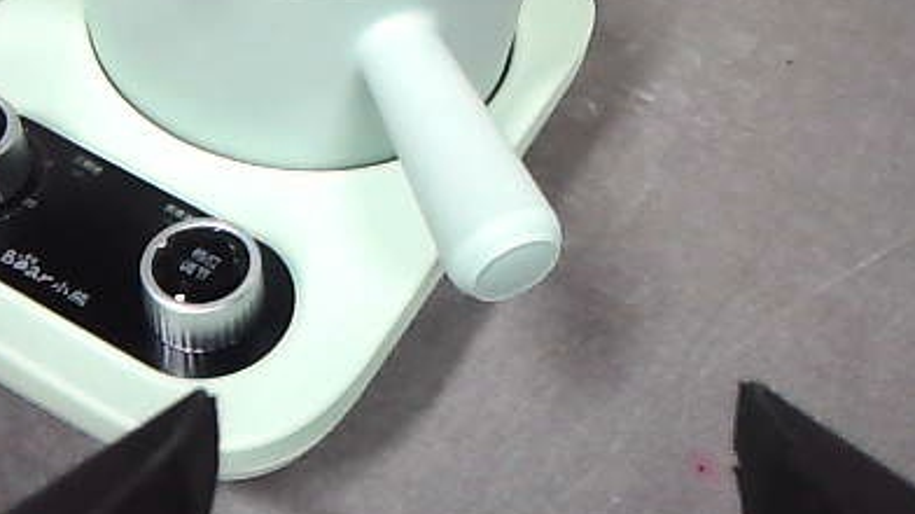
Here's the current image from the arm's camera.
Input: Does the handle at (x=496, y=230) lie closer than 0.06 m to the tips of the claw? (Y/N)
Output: N.
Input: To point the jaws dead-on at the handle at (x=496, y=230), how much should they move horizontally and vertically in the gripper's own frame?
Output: Right: 0.004 m, down: 0.035 m.
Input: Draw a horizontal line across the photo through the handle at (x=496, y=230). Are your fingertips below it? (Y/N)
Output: Y.
